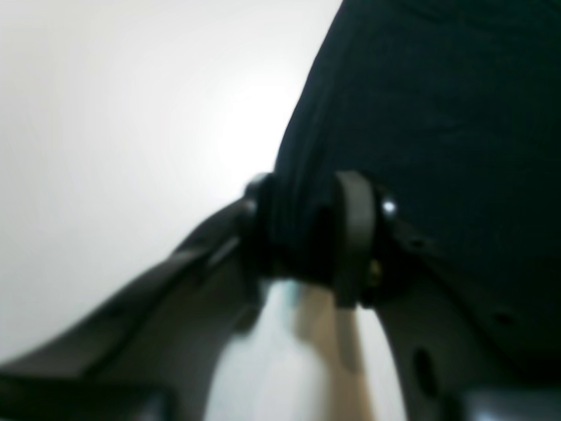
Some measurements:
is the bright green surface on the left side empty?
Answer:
the surface on the left isn't green, it's a pale whitish colour.
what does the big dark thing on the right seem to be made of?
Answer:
some kind of soft fabric
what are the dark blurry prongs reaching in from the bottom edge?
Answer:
they look like the gripper's own fingers.
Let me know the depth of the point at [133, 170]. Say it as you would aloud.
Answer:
Twelve centimetres.
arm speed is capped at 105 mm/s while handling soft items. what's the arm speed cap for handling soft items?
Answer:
it's capped at 105 mm/s.
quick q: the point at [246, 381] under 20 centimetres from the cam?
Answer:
Yes.
